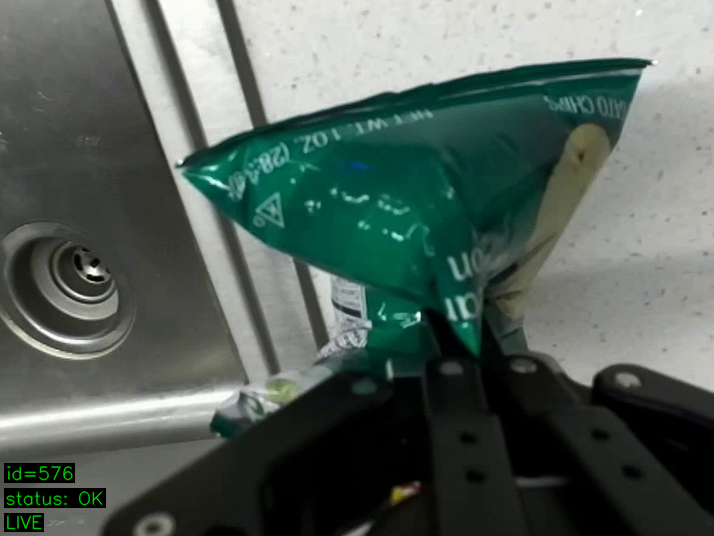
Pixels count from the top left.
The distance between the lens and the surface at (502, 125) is 134 millimeters.
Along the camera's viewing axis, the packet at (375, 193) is 124 millimeters out.
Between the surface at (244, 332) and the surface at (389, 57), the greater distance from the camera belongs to the surface at (244, 332).
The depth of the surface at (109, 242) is 449 millimeters.
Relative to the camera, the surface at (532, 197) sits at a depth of 134 millimeters.
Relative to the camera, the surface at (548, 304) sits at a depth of 297 millimeters.
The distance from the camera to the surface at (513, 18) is 246 millimeters.
